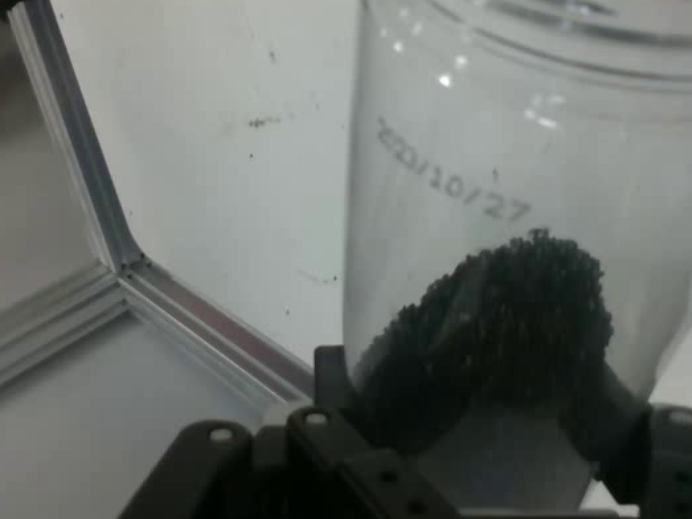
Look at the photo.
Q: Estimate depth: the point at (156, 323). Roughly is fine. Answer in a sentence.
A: I'd say 1004 mm.
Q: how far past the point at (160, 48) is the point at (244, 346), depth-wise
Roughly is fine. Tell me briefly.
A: Around 334 mm deeper.
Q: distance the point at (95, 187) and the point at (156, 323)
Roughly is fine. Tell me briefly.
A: Approximately 187 mm.
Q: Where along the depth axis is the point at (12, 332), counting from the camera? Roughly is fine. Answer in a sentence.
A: It's roughly 982 mm from the lens.
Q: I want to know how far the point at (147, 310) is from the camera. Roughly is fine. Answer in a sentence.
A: I'd say 1011 mm.
